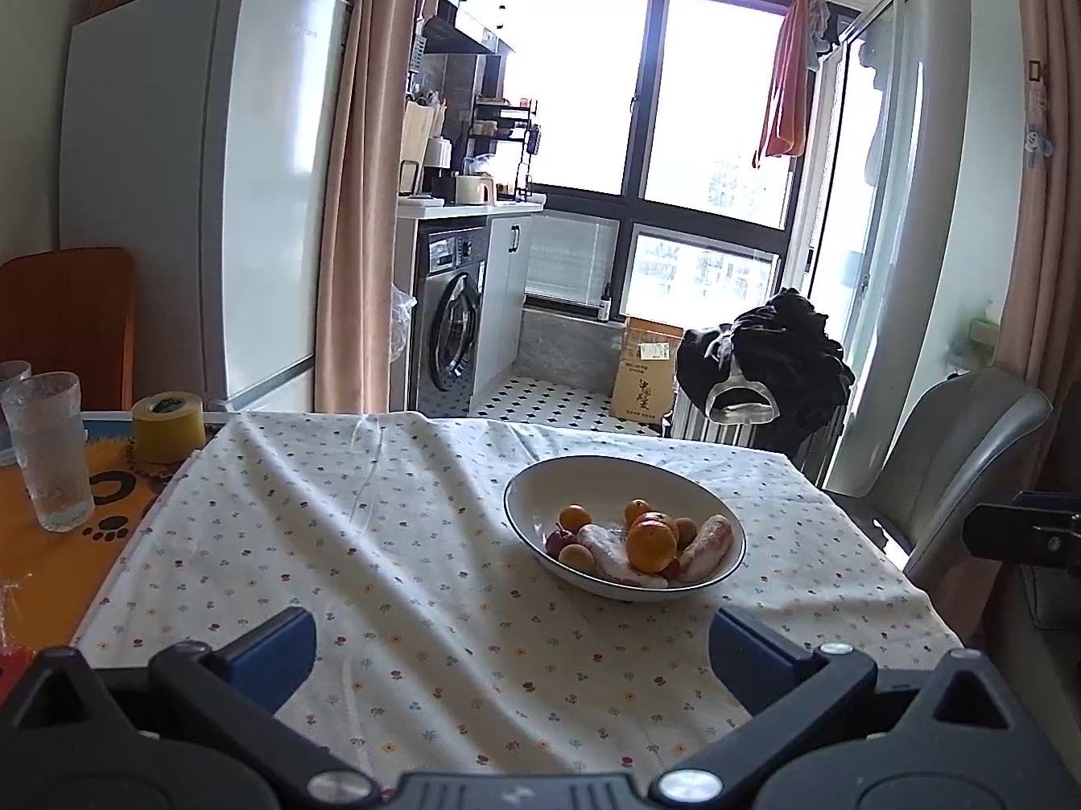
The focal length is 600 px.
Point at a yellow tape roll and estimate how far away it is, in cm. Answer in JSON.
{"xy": [166, 421], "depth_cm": 52.9}
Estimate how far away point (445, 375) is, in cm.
212.1
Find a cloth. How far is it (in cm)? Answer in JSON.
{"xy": [778, 345], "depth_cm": 131.0}
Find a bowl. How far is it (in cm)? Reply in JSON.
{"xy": [600, 483], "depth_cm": 56.5}
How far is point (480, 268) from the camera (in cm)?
225.2
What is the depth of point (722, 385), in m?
1.381
